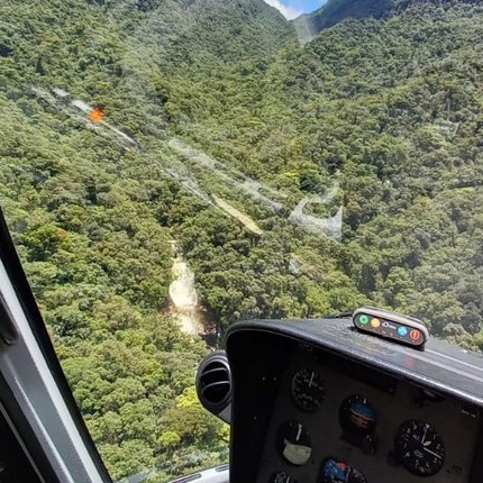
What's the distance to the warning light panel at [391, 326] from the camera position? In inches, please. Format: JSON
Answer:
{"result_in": 29.5}
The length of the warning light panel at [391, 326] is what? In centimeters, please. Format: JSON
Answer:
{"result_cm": 10.4}
